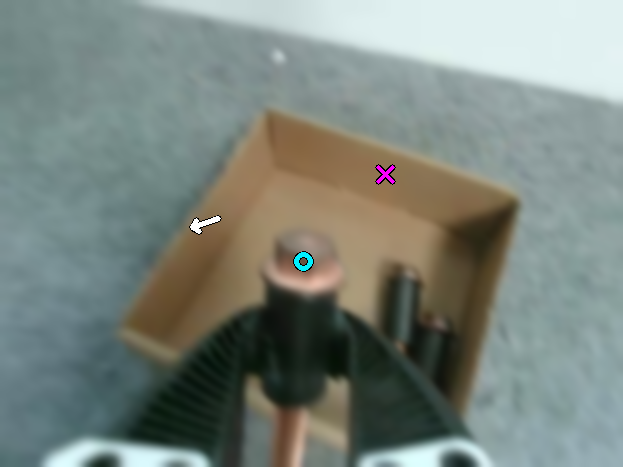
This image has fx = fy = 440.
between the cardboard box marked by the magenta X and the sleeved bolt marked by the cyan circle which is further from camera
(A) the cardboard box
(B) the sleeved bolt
A
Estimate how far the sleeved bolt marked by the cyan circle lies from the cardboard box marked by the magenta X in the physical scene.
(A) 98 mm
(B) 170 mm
B
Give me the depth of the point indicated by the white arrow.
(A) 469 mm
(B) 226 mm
B
